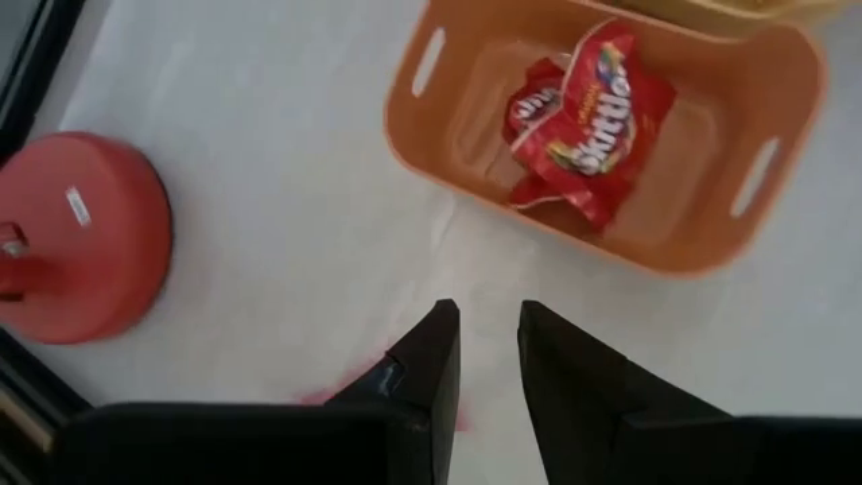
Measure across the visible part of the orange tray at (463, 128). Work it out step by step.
Actual size ≈ 15.7 cm
Edge pixels: (418, 28), (787, 174)
Size in the image = √((787 - 418)² + (174 - 28)²) = 397 px
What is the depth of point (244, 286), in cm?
27.9
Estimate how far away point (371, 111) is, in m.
0.260
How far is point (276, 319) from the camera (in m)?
0.271
